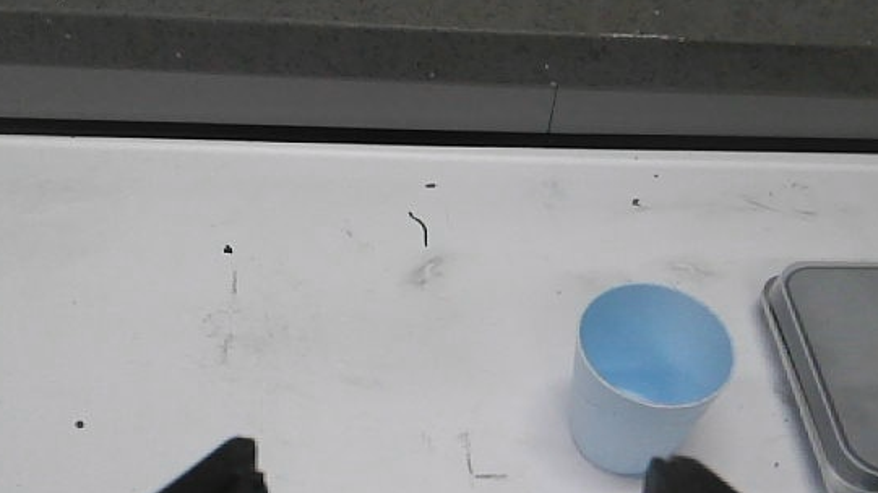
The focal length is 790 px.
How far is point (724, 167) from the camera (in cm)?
59.7
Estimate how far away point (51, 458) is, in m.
0.41
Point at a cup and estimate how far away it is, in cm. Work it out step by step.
Pixel: (653, 352)
Opposite edges: (579, 449), (691, 297)
Apparent span = sqrt((691 - 579)**2 + (449 - 297)**2) = 189 px
True span ~ 9.8 cm
Distance = focal length * true span / apparent span = 790 * 9.8 / 189 = 41.0 cm
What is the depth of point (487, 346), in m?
0.47
